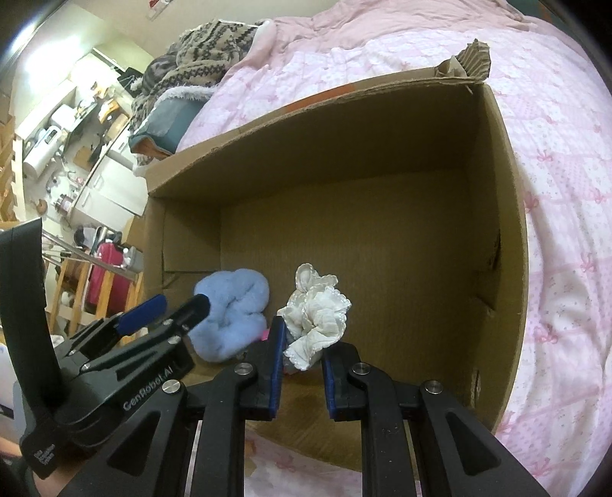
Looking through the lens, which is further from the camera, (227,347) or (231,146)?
(227,347)

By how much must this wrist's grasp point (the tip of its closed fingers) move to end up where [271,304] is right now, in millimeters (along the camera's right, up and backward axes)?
(-34, -3, -105)

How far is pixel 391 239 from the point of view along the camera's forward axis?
175mm

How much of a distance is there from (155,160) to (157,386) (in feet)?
2.79

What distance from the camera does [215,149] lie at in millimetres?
132

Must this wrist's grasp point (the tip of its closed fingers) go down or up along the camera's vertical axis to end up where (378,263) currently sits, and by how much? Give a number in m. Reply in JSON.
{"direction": "up", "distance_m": 0.038}

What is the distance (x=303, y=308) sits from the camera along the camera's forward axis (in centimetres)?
10.8

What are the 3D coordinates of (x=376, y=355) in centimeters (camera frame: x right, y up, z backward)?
(5.9, -7.4, -17.6)

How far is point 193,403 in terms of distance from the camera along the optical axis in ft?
0.21

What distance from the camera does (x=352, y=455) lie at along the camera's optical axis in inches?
3.71

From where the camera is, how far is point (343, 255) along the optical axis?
7.72 inches

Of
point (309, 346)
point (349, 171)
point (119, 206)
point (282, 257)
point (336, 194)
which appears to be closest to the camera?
point (309, 346)

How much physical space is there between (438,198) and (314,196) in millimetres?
110

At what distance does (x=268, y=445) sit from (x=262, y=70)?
90.2cm

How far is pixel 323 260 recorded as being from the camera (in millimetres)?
206

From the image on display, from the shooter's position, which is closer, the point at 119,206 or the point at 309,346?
the point at 309,346

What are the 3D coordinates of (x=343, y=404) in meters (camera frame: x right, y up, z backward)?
(0.013, -0.044, -0.065)

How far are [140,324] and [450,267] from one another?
23.9 cm

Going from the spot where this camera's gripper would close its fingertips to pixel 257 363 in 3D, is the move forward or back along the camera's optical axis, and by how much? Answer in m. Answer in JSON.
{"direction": "back", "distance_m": 0.045}

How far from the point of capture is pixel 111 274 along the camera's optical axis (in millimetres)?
1216

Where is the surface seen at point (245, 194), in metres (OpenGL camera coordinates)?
(-0.060, 0.073, -0.229)

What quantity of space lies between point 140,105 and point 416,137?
1.04 meters

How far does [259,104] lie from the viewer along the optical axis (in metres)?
0.44

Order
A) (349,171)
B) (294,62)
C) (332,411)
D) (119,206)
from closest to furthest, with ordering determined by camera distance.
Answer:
(332,411)
(349,171)
(294,62)
(119,206)

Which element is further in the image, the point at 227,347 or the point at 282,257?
the point at 282,257

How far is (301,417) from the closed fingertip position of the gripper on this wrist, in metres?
0.07
